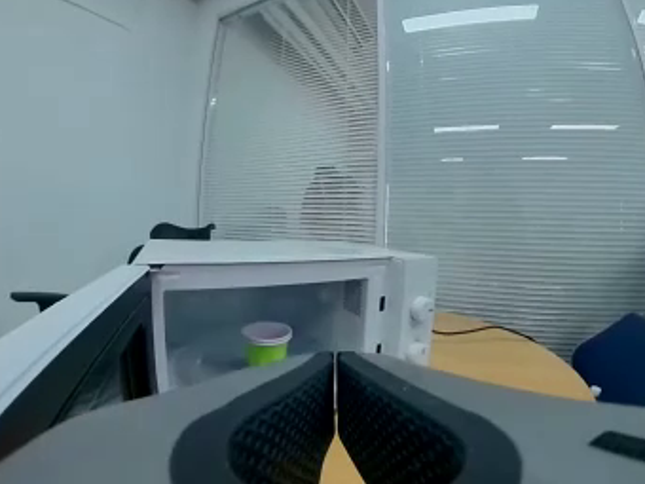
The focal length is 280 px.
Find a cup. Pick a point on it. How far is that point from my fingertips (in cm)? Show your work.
Where the fingertips would meet: pixel (351, 346), depth ~ 11.0 cm
Cup: pixel (268, 342), depth ~ 39.1 cm
Ahead = object depth - fingertip depth = 39.1 - 11.0 = 28.1 cm
Right of the fingertips ~ -10.1 cm
Down from the fingertips ~ 13.3 cm
Straight-line distance = sqrt(ahead**2 + right**2 + down**2) = sqrt(28.1**2 + (-10.1)**2 + 13.3**2) = 32.7 cm
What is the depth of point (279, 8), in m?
1.532
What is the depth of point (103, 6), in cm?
118.9
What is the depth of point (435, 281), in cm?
47.6
